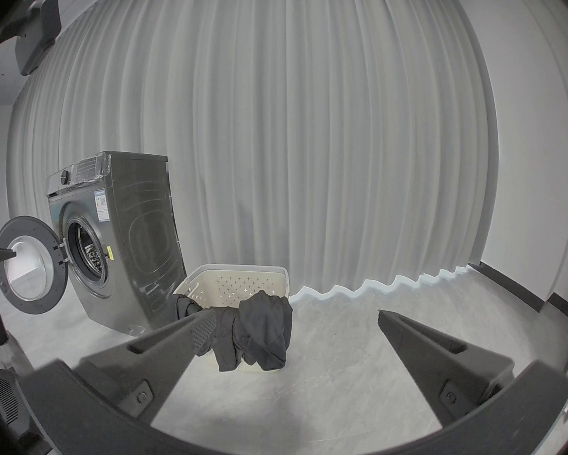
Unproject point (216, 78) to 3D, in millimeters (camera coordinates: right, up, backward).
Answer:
(-356, 759, -691)

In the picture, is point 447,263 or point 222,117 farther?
point 447,263

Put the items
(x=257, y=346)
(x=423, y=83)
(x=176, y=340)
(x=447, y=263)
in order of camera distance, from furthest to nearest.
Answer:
1. (x=447, y=263)
2. (x=423, y=83)
3. (x=257, y=346)
4. (x=176, y=340)

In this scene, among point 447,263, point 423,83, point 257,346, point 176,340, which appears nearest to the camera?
point 176,340

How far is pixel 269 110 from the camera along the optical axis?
757 millimetres

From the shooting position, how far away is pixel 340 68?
63.3 cm

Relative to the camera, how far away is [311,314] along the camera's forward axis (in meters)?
0.906

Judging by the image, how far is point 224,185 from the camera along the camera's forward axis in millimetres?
889

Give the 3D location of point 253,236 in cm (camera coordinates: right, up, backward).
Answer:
(-16.3, -4.7, -92.8)

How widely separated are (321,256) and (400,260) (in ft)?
1.810

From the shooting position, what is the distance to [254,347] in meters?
0.461

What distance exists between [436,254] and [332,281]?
0.804 meters

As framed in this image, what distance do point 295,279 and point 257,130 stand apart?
82.6cm

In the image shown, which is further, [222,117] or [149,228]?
[222,117]

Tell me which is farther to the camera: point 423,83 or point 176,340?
point 423,83

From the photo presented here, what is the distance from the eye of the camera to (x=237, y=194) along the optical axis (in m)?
0.909

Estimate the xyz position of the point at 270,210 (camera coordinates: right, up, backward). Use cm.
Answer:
(-6.9, 8.8, -90.8)

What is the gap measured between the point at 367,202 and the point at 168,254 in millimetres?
1088

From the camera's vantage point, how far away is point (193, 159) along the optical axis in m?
0.872

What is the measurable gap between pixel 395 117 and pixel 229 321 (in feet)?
3.792

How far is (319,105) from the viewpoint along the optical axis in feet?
2.396

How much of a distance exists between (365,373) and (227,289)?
0.690 meters

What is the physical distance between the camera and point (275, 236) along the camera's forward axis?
3.109 ft
